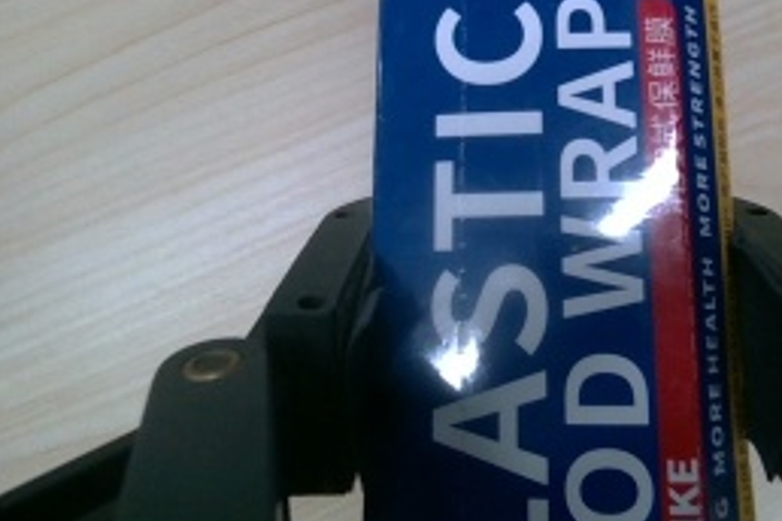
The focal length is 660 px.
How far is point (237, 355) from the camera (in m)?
0.070
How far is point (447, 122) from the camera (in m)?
0.089
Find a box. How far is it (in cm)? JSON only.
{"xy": [556, 452], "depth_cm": 7.9}
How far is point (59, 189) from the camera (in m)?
0.203
